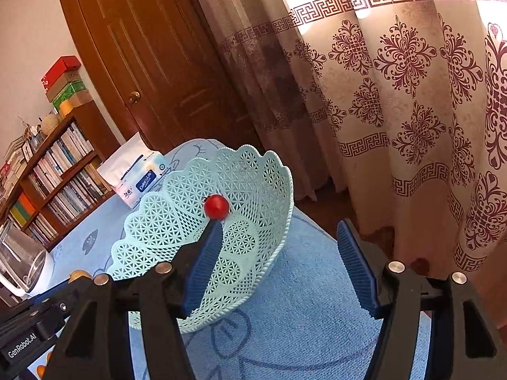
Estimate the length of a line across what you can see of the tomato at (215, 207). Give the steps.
Real size ≈ 3.1 cm
Edge pixels: (203, 207), (230, 207)
Size in the image = 230 - 203 = 27 px
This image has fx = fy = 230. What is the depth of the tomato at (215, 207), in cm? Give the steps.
Depth = focal length · real size / size in the image = 230 · 3.1 / 27 = 26.4 cm
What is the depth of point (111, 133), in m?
1.108
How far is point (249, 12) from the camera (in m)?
0.713
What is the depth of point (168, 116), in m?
1.212
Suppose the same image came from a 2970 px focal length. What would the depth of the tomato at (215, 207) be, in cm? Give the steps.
Depth = focal length · real size / size in the image = 2970 · 3.1 / 27 = 341.0 cm
